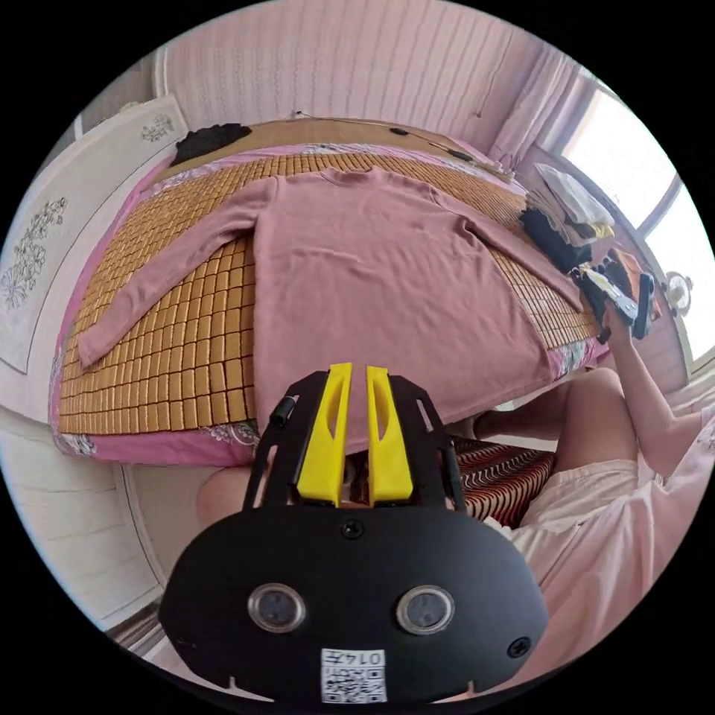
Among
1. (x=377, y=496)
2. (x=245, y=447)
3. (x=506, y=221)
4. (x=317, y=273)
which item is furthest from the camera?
(x=506, y=221)

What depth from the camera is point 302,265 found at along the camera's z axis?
0.312 meters

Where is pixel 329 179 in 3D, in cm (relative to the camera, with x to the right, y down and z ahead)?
(-7.8, -48.4, 41.3)

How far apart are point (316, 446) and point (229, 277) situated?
34.3cm

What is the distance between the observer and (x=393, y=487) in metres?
0.062

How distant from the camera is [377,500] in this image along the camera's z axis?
6.0 centimetres

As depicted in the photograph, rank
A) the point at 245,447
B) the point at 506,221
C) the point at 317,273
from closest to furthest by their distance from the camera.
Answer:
the point at 245,447 → the point at 317,273 → the point at 506,221

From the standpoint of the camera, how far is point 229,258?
0.986 feet

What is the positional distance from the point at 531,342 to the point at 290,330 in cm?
43.5

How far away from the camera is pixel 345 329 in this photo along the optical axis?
28.6 cm

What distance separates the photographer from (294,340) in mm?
270

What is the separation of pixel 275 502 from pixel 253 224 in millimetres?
441

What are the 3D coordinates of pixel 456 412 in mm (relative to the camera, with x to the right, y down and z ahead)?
(144, 70, 287)

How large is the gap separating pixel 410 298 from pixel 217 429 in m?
0.339

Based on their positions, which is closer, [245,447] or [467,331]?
[245,447]

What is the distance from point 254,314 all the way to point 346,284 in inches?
5.71

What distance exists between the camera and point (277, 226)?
0.333 meters

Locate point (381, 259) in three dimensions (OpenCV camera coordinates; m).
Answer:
(0.039, -0.187, 0.341)

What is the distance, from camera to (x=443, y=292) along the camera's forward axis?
0.334 m

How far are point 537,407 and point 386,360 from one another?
1.481ft

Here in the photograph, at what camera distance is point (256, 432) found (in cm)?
23.9

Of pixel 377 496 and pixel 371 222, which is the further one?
pixel 371 222

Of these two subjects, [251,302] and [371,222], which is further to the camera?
[371,222]
